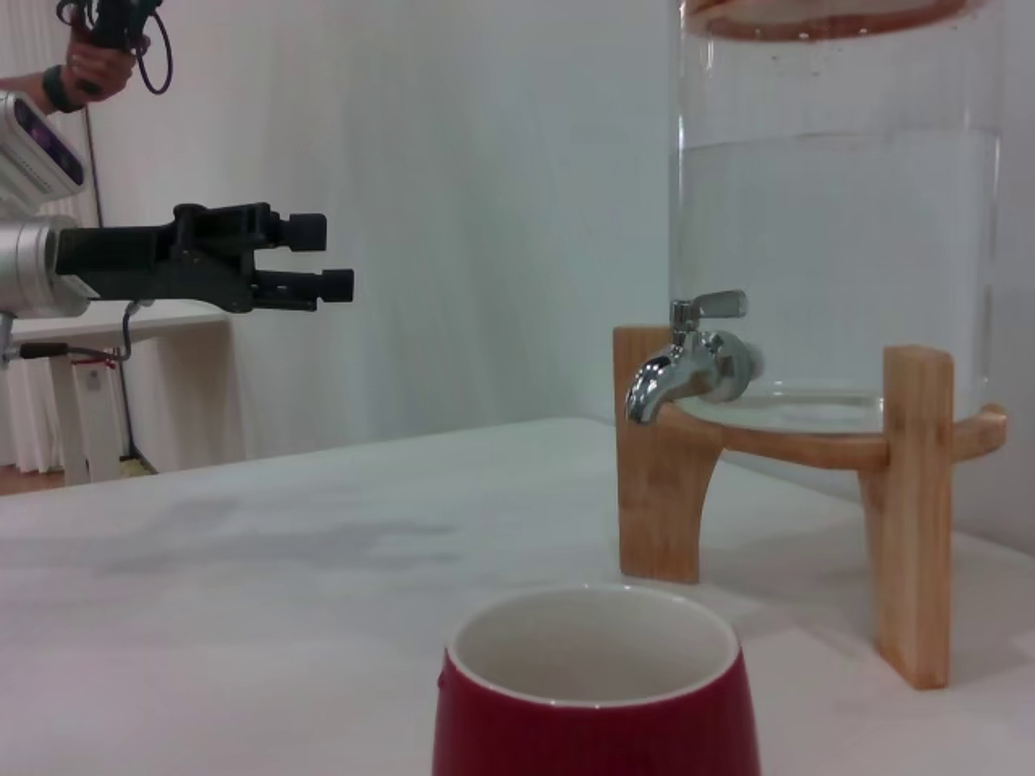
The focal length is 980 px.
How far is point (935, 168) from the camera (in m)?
0.42
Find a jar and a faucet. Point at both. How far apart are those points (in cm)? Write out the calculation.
Jar: at (838, 122), depth ~ 42.1 cm
Faucet: at (709, 364), depth ~ 45.2 cm
Difference in the image plane ~ 11.4 cm
Depth difference = 45.2 - 42.1 = 3.1 cm
Straight-line distance = sqrt(difference in the image plane**2 + depth difference**2) = sqrt(11.4**2 + 3.1**2) = 11.8 cm
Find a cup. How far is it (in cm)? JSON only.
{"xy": [616, 679], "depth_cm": 29.6}
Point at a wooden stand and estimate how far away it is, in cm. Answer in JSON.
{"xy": [903, 464], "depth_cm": 41.6}
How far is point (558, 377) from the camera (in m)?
1.06
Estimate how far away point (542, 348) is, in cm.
107.9
